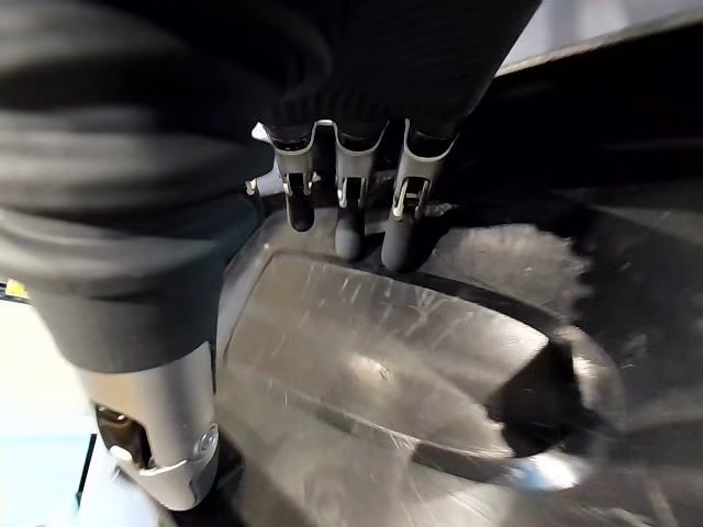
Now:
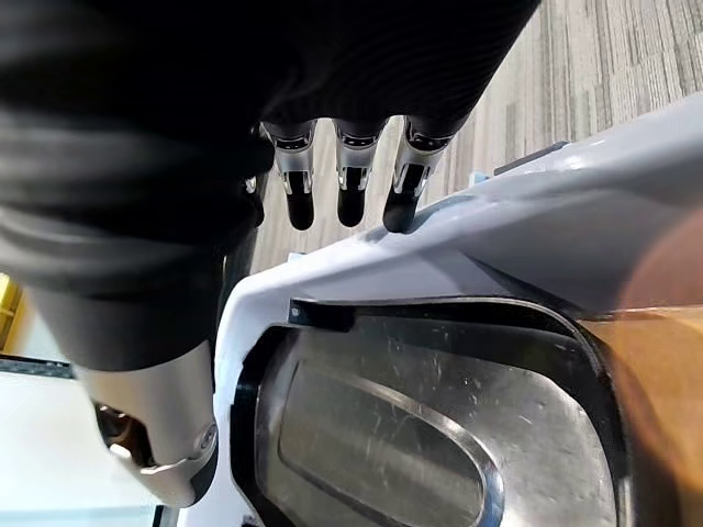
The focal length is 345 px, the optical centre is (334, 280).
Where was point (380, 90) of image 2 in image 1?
on the gripper
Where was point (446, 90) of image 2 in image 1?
on the gripper
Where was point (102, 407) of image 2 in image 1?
on the gripper
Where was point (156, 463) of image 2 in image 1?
on the gripper
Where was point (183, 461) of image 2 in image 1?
on the gripper
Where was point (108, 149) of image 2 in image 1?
on the gripper
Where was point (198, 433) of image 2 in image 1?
on the gripper
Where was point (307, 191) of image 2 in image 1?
on the gripper
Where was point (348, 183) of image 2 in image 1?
on the gripper
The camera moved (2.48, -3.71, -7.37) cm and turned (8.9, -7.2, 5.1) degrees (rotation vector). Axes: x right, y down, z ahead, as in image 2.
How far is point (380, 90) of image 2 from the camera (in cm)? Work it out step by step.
In image 1: it moves with the camera, so can't triangulate
Estimated depth ≈ 7.3 cm
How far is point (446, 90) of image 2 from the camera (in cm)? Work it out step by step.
In image 1: it moves with the camera, so can't triangulate
Estimated depth ≈ 7.6 cm
